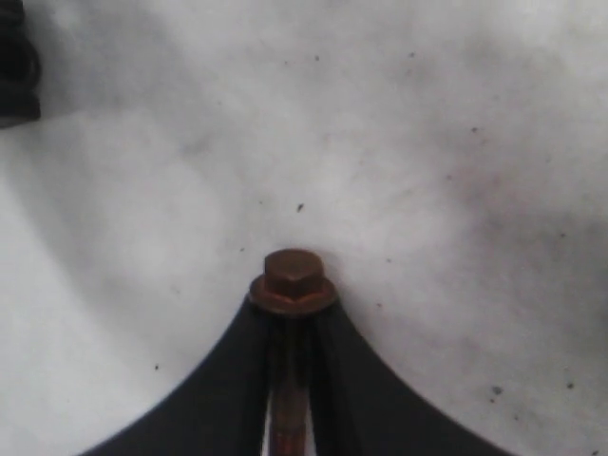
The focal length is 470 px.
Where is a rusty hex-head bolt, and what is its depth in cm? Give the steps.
Location: (294, 287)
Edges: (250, 295), (323, 274)
Span in pixels = √((323 − 250)² + (295 − 274)²) = 76 px
Physical span ≈ 1.8 cm
Distance = focal length × physical span ÷ span in pixels = 470 × 1.8 ÷ 76 = 11.1 cm
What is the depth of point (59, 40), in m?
0.123
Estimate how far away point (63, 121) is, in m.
0.128
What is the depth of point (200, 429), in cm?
6.5
